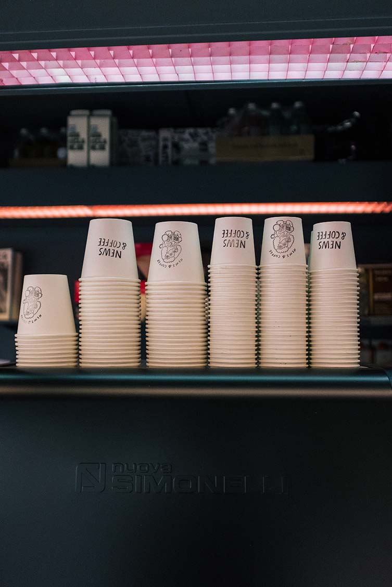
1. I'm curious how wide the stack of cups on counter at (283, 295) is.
0.07 metres
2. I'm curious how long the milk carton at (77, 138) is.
0.18 metres
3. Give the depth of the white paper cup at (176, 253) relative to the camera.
1.30 metres
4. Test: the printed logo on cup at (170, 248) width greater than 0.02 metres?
yes
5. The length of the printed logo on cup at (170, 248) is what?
0.05 metres
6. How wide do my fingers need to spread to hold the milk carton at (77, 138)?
0.07 metres
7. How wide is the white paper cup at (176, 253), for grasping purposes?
0.07 metres
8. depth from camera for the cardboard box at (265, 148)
2.63 metres
